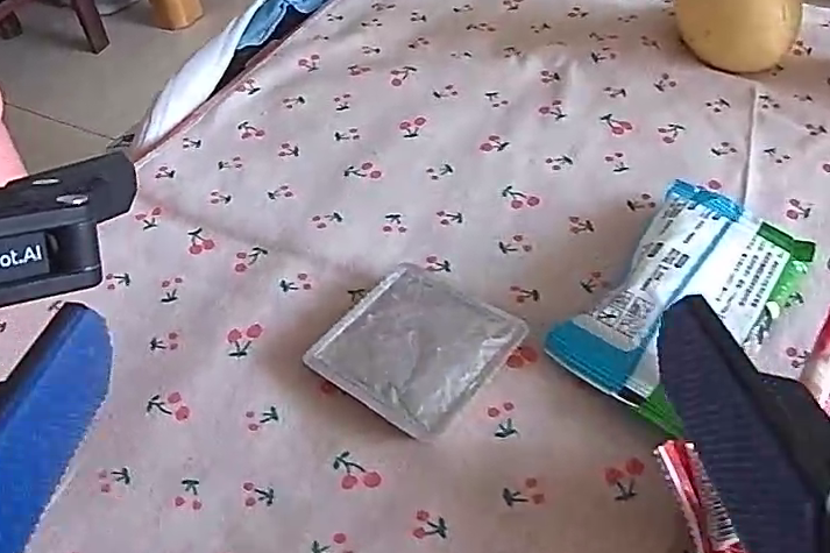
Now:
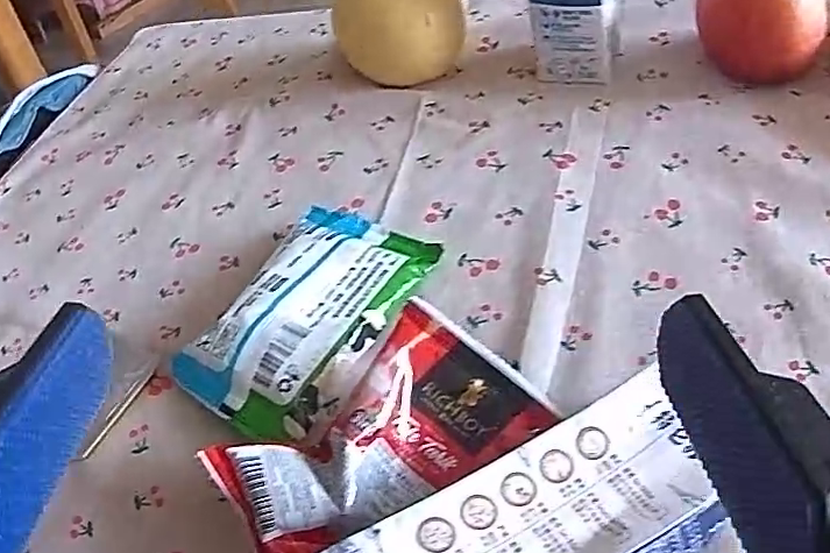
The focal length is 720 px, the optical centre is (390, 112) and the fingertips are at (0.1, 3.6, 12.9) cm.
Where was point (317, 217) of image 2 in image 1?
[685, 192]
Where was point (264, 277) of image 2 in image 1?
[662, 250]
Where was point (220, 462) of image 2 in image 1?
[675, 456]
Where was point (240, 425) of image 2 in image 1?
[649, 414]
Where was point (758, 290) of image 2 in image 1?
out of view
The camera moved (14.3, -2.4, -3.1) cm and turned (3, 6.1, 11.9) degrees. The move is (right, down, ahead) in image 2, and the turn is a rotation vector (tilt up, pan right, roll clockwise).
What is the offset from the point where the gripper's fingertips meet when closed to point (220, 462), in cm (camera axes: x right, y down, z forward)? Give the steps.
Same point in image 1: (675, 456)
Lens distortion: too large to triangulate
Estimated depth ≈ 21.8 cm
Right of the camera ≈ -5.8 cm
Down from the camera ≈ 11.9 cm
From the fingertips = (right, down, depth) - fingertips = (-5.8, 11.9, 21.8) - (0.1, 3.6, 12.9) = (-5.9, 8.3, 8.9) cm
Would the fingertips close on that exact spot? no
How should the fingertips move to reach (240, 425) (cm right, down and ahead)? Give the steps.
Same point in image 1: (649, 414)
Lens distortion: too large to triangulate
Estimated depth ≈ 25.3 cm
Right of the camera ≈ -5.8 cm
Down from the camera ≈ 12.0 cm
From the fingertips = (right, down, depth) - fingertips = (-5.8, 12.0, 25.3) - (0.1, 3.6, 12.9) = (-5.9, 8.4, 12.4) cm
Would the fingertips close on that exact spot? no
